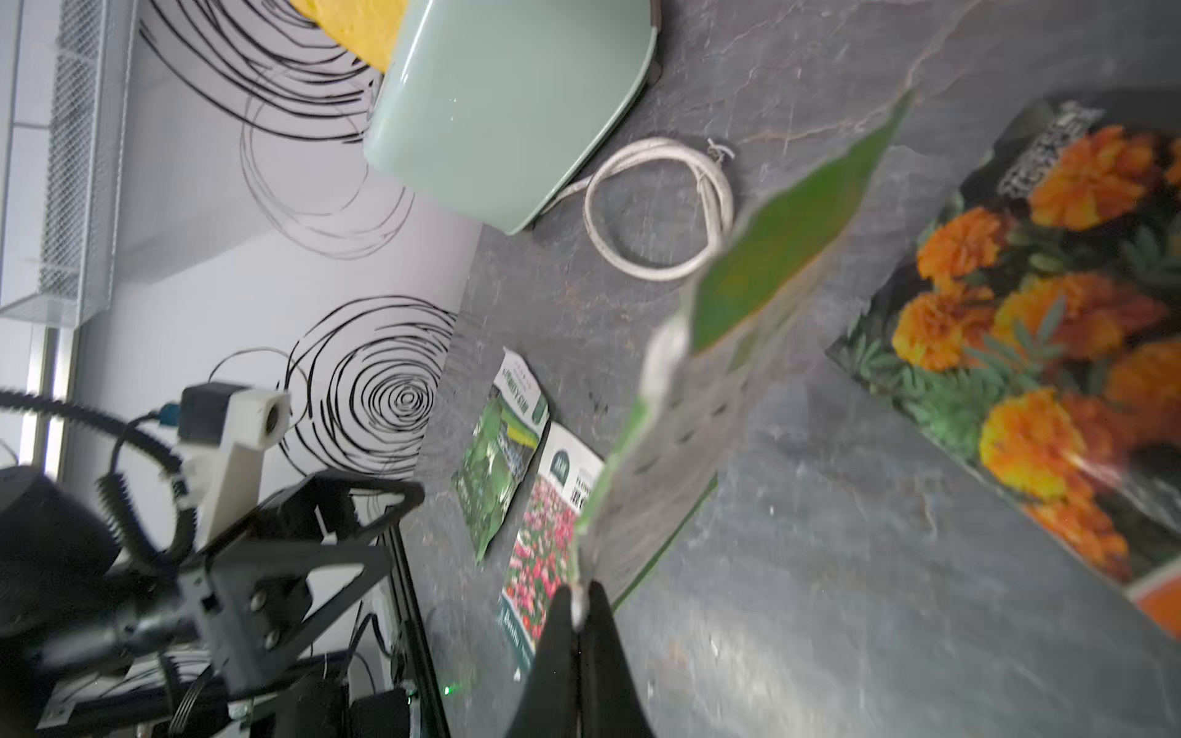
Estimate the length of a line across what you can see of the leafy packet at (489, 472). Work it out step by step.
True span ≈ 17.3 cm
Edges: (467, 527), (531, 374)
Span in pixels = √((531 - 467)² + (527 - 374)²) = 166 px
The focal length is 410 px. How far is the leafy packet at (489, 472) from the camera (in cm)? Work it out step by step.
Depth = focal length × true span / span in pixels = 410 × 17.3 / 166 = 42.7 cm
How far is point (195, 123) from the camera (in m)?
0.451
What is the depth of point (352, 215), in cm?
55.0
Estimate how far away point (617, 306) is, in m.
0.307
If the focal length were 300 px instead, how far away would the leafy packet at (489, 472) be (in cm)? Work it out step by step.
Depth = focal length × true span / span in pixels = 300 × 17.3 / 166 = 31.3 cm
